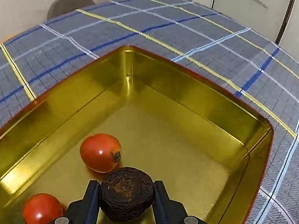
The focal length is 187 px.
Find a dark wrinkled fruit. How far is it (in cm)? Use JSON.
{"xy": [125, 193], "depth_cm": 10.2}
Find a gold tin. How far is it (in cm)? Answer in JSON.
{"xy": [187, 90], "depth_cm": 17.7}
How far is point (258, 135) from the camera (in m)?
0.141
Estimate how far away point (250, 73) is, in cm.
24.1
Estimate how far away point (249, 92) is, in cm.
21.6
